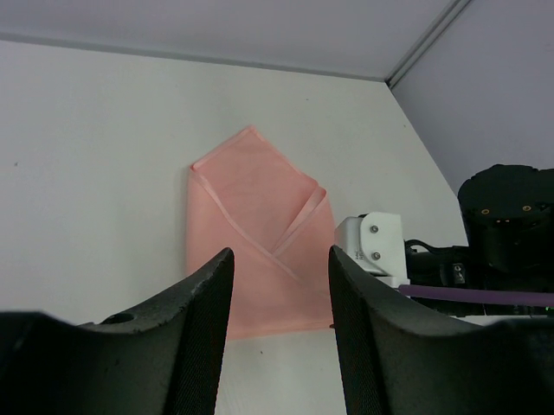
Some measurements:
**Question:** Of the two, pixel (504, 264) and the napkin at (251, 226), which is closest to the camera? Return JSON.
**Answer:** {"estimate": "pixel (504, 264)"}

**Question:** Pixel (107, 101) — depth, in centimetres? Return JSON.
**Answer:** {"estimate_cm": 47.9}

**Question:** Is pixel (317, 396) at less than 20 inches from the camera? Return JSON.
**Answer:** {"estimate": true}

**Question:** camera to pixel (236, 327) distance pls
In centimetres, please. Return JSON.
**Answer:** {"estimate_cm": 40.1}

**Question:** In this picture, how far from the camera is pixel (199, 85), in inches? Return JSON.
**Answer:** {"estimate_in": 22.7}

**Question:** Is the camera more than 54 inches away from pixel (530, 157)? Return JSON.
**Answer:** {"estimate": false}

